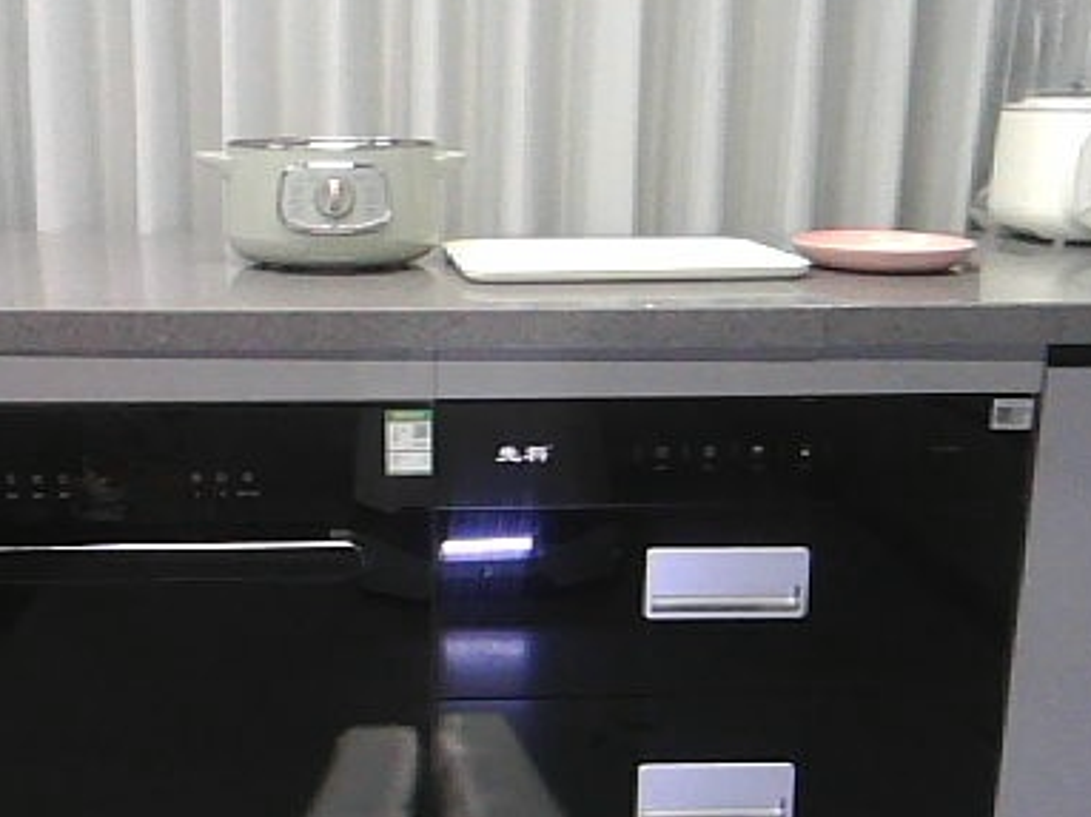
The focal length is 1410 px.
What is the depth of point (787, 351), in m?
1.337
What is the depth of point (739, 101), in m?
1.911
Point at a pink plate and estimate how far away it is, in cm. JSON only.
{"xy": [855, 249], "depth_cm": 154.9}
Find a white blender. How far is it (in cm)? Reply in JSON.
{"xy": [1089, 157], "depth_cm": 171.1}
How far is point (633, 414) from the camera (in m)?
1.348
